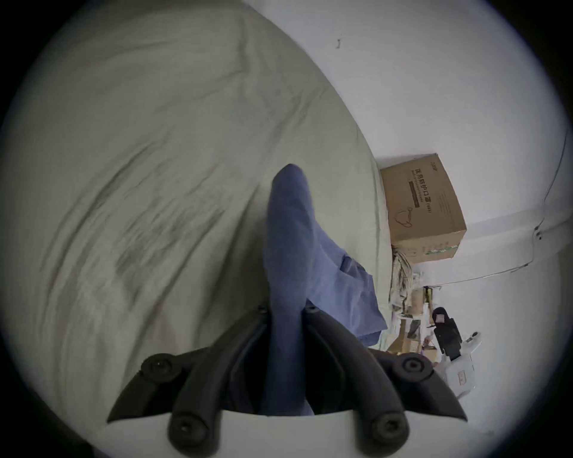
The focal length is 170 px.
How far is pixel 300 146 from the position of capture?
265 mm

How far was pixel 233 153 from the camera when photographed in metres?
0.16

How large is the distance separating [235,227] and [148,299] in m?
0.10

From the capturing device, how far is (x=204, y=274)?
0.406 ft

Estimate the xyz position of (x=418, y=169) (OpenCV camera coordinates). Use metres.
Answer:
(0.920, -0.424, 0.907)

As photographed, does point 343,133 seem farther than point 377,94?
No

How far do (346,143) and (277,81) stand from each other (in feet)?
1.09

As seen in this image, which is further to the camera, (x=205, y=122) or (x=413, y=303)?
(x=413, y=303)

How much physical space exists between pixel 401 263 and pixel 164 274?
1.04 m

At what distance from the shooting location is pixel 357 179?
499mm

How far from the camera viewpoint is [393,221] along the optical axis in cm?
91.9

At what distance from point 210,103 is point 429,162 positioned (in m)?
1.35

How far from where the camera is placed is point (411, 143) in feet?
2.74

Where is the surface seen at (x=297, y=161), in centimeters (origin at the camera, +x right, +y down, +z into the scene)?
(1.6, -10.6, 24.9)

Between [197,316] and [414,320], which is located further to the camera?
[414,320]

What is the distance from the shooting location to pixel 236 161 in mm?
163

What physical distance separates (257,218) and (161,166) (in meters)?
0.10

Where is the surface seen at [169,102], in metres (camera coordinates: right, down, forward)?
(-0.112, -0.122, 0.106)

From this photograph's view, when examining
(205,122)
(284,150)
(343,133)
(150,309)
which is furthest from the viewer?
(343,133)

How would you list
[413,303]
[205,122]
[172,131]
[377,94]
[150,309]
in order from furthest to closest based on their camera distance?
[413,303], [377,94], [205,122], [172,131], [150,309]

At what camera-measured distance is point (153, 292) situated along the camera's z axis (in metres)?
0.09

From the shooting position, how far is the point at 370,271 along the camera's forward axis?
1.501 feet

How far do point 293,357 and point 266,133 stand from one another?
0.784ft
